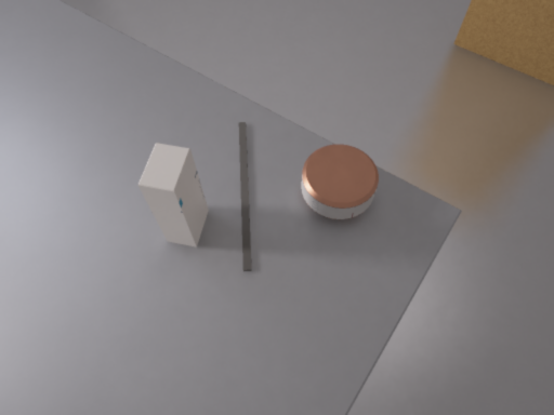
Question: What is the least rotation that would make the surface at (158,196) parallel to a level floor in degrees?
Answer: 90 deg

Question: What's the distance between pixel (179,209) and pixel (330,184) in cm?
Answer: 16.8 cm

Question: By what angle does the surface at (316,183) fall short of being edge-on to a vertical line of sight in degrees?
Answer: 89 deg

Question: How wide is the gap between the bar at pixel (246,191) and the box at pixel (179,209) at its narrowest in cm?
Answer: 3.8 cm

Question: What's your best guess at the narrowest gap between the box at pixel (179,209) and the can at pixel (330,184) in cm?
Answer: 10.9 cm

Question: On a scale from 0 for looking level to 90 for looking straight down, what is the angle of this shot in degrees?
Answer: 61 deg

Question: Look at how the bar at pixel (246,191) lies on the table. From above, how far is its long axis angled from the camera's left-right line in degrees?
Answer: 86 deg

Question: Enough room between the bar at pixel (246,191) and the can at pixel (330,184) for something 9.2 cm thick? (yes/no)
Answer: no

